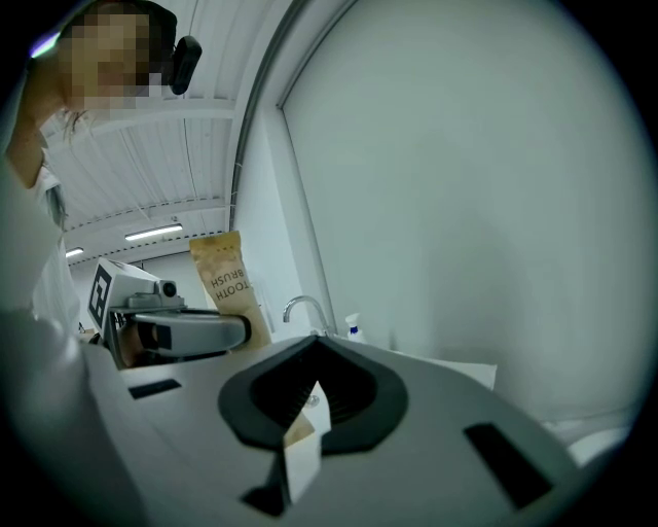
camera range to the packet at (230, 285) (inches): 4.4
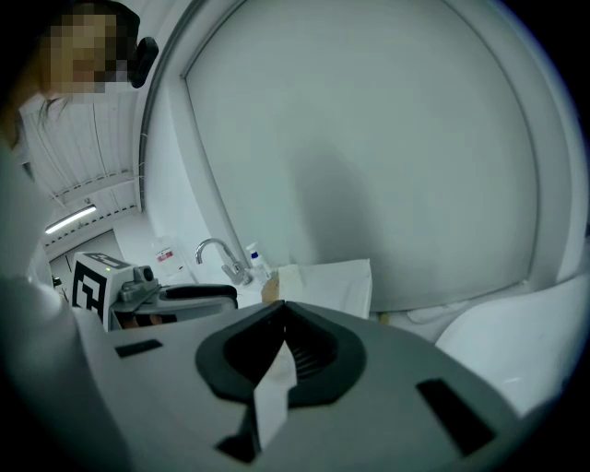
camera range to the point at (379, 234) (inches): 17.2
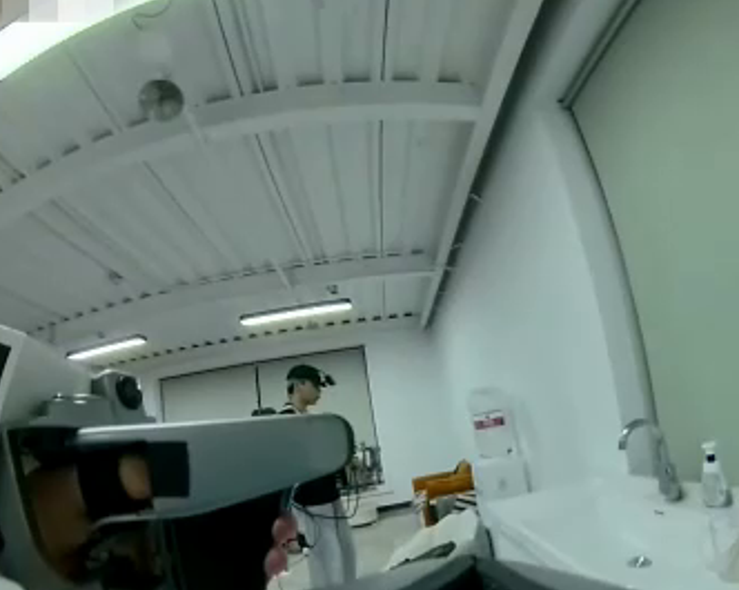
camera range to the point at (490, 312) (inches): 89.4
